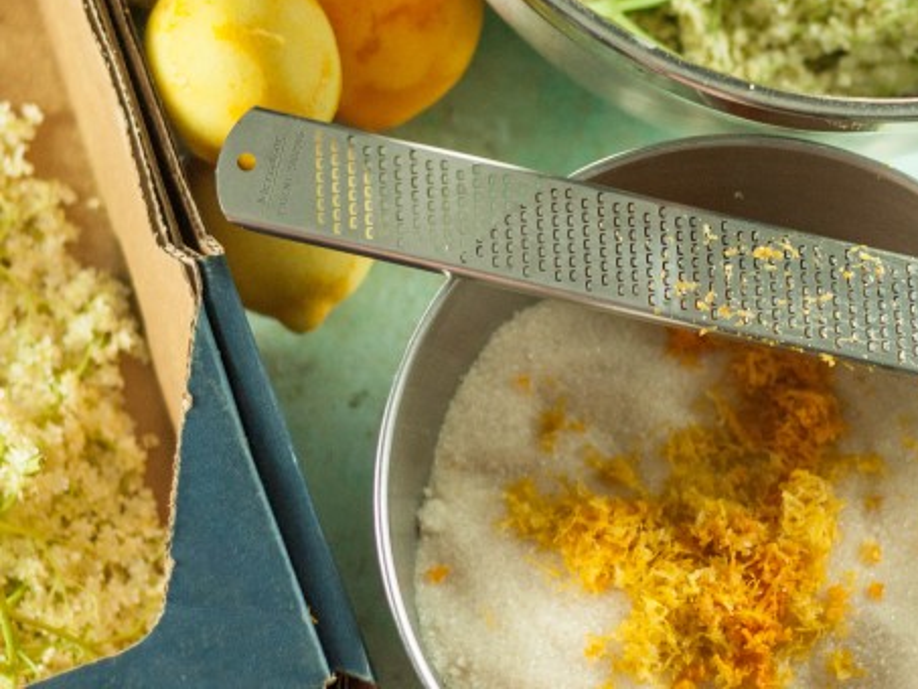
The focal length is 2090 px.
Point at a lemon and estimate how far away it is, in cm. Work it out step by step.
Location: (238, 47)
Endpoints: (153, 11), (339, 92)
Apparent span = sqrt((339 - 153)^2 + (92 - 11)^2) = 203 px
True span: about 5.5 cm
Depth = focal length * true span / apparent span = 2090 * 5.5 / 203 = 56.6 cm
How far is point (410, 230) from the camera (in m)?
0.54
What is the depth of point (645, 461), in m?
0.60
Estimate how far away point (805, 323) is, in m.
0.55
